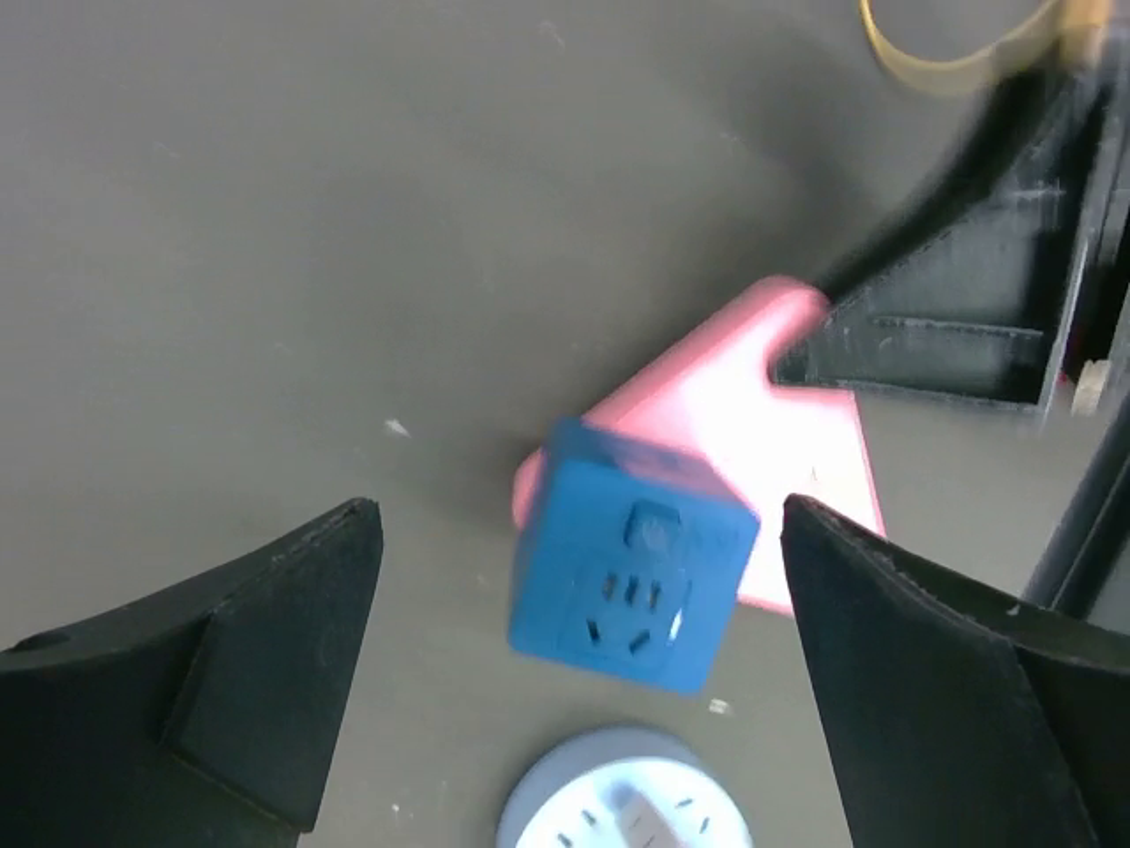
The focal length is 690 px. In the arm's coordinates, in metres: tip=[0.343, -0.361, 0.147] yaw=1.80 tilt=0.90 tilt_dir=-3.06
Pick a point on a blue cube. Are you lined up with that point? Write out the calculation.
Blue cube: at (638, 539)
Where the gripper would land if lowered vertically: (559, 501)
Offset right in the image ≈ 0.020 m
Offset up in the image ≈ -0.011 m
Image right, in the arm's axes = (cos(yaw), sin(yaw)) = (cos(1.80), sin(1.80)) = (-0.227, 0.974)
Image up, in the arm's axes = (-sin(yaw), cos(yaw)) = (-0.974, -0.227)
Move = offset right · image right + offset up · image up = 0.020 · (-0.227, 0.974) + (-0.011) · (-0.974, -0.227) = (0.006, 0.022) m
New position = tip + move = (0.343, -0.361) + (0.006, 0.022) = (0.349, -0.339) m
Distance to move = √(0.006² + 0.022²) = 0.023 m
Lined up (within 0.02 m)? 0.023 ≥ 0.02, so no
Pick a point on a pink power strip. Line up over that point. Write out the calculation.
Pink power strip: at (703, 401)
Where the gripper would land if lowered vertically: (559, 501)
Offset right in the image ≈ 0.057 m
Offset up in the image ≈ 0.028 m
Image right, in the arm's axes = (cos(yaw), sin(yaw)) = (cos(1.80), sin(1.80)) = (-0.227, 0.974)
Image up, in the arm's axes = (-sin(yaw), cos(yaw)) = (-0.974, -0.227)
Move = offset right · image right + offset up · image up = 0.057 · (-0.227, 0.974) + 0.028 · (-0.974, -0.227) = (-0.040, 0.049) m
New position = tip + move = (0.343, -0.361) + (-0.040, 0.049) = (0.303, -0.312) m
Distance to move = √((-0.040)² + 0.049²) = 0.063 m
Already lined up (within 0.02 m)? 0.063 ≥ 0.02, so no
